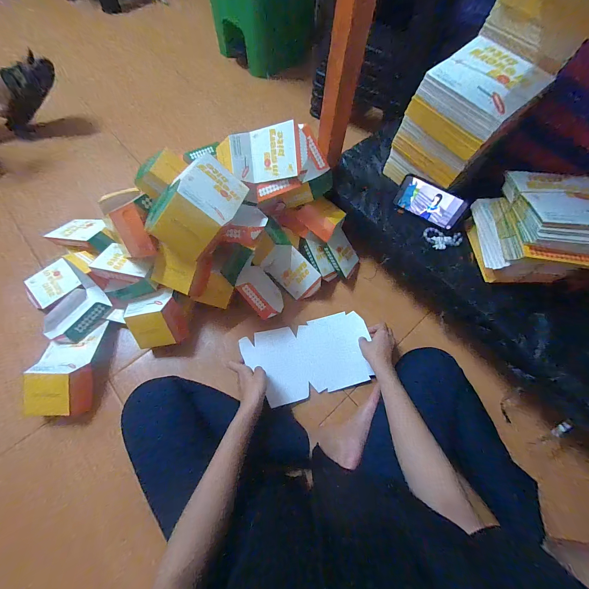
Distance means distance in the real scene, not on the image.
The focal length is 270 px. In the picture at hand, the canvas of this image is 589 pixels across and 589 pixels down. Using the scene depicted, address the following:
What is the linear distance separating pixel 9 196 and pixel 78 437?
75.4 cm

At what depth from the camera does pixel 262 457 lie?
1.669ft

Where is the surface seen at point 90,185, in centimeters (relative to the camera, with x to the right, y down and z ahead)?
(-73.2, -39.0, 95.8)

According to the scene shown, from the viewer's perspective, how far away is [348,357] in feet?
2.175

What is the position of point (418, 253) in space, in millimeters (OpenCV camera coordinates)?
(318, -106, 687)

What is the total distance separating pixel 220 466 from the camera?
0.423 m

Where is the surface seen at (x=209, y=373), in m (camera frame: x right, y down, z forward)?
(-0.205, 0.191, 0.646)

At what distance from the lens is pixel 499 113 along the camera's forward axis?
1.560 ft

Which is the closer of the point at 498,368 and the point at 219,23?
the point at 498,368

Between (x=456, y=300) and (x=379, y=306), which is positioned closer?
(x=456, y=300)

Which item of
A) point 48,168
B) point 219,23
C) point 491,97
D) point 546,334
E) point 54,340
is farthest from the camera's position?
point 219,23

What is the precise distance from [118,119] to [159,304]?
0.823 m

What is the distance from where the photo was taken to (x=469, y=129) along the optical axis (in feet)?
1.672

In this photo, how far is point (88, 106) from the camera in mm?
926

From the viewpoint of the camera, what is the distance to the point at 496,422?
64.1 cm

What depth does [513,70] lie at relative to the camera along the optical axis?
1.670 feet

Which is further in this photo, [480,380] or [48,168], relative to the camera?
[48,168]

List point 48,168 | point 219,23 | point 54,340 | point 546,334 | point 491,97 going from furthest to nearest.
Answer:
point 219,23 → point 48,168 → point 54,340 → point 546,334 → point 491,97

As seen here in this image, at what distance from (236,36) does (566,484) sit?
1.756 meters

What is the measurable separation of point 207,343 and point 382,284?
0.493 meters

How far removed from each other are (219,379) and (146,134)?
0.940 metres

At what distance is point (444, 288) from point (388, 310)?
0.147 metres

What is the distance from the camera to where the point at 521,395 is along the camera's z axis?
1.967 feet
